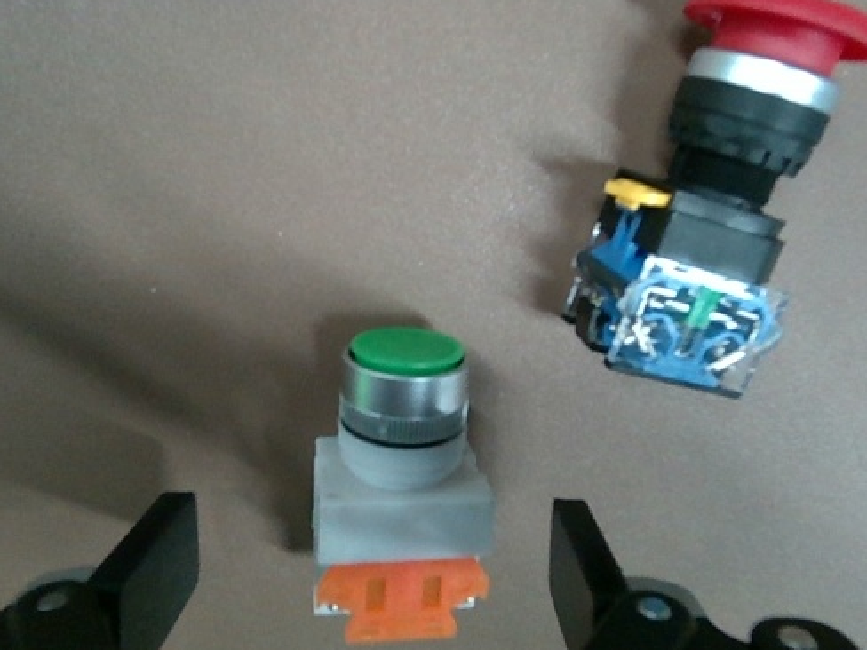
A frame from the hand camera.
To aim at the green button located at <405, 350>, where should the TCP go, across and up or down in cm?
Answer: right by 0.8 centimeters and up by 5.1 centimeters
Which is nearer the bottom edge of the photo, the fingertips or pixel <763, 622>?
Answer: pixel <763, 622>
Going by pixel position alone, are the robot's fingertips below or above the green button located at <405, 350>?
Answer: below
